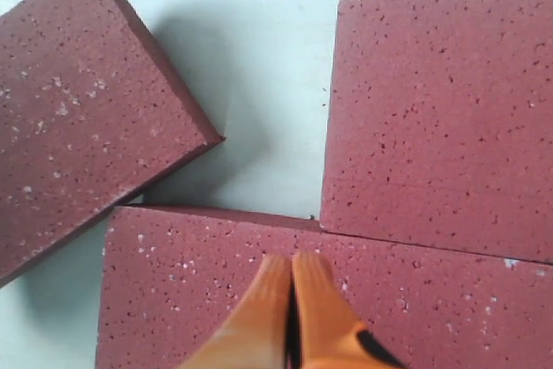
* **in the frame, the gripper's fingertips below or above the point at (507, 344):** Above.
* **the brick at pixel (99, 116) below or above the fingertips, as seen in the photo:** Above.
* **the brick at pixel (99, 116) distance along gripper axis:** 5.2 inches.
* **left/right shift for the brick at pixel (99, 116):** 3.9 inches left.
